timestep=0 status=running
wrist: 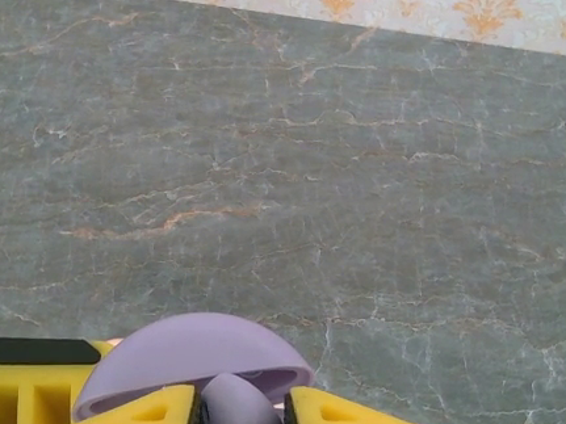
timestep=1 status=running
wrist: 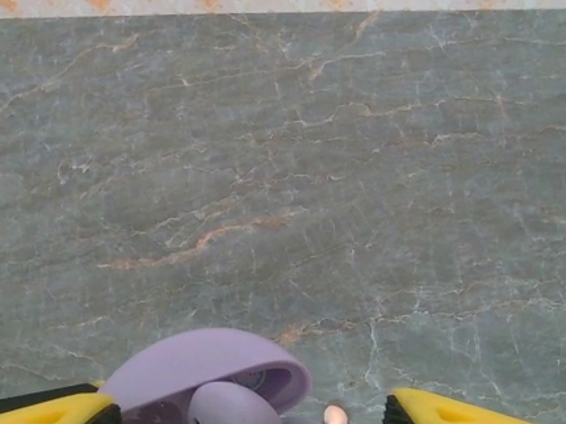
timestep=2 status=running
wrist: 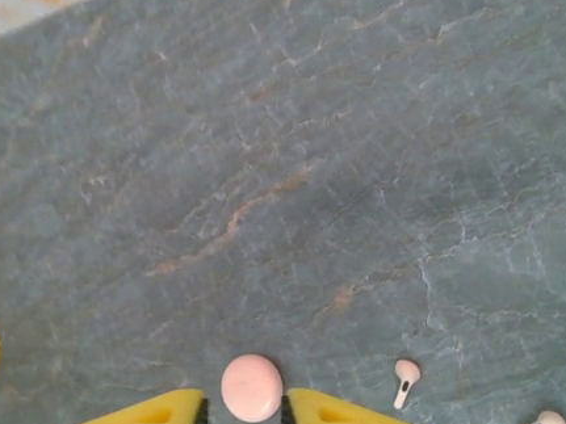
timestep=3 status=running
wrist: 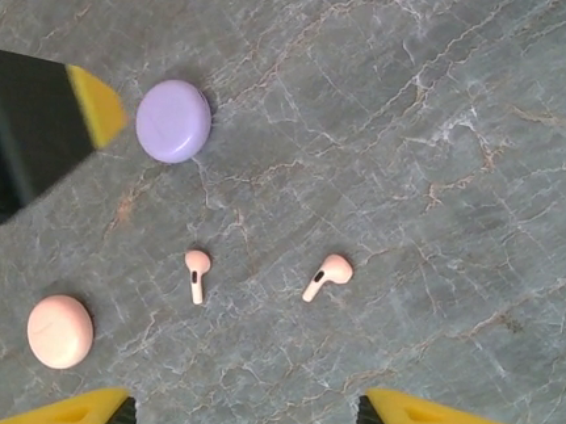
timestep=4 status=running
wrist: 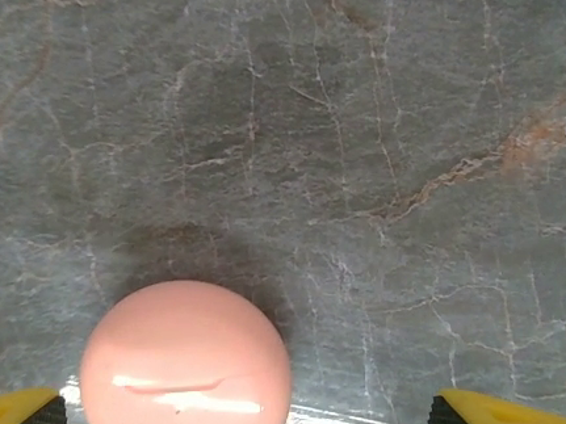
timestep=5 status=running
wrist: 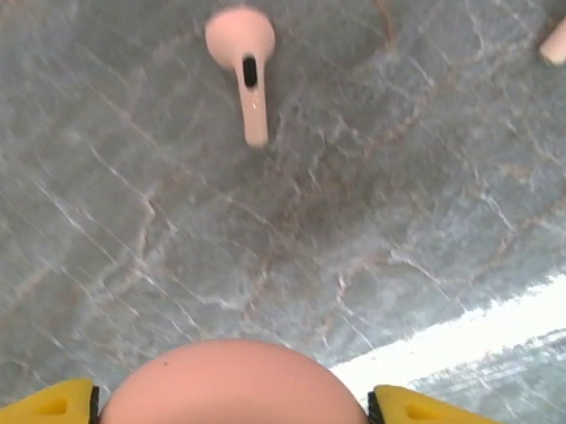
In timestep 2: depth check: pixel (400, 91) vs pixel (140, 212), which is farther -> Farther: pixel (140, 212)
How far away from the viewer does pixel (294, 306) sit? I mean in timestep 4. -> 0.127 m or so.
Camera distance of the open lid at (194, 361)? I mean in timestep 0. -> Its depth is about 0.094 m.
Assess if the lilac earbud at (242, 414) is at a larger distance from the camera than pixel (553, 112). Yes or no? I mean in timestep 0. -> No.
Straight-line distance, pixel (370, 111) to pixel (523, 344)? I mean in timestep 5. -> About 0.074 m apart.
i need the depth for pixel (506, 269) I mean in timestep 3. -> It's roughly 0.257 m from the lens.
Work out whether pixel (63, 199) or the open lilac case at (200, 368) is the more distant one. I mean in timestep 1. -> Probably pixel (63, 199).
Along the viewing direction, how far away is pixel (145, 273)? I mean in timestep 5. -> Estimated at 0.151 m.
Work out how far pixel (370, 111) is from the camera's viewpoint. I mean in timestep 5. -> About 0.130 m from the camera.
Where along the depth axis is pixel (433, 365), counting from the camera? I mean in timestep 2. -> Around 0.348 m.
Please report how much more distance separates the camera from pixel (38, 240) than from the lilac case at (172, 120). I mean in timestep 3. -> 0.062 m, approximately.
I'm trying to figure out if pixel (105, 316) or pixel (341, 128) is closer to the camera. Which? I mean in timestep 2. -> Pixel (341, 128), it seems.
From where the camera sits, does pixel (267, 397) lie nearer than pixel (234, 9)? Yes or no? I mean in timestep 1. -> Yes.
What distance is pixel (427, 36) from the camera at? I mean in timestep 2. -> Depth: 0.387 m.
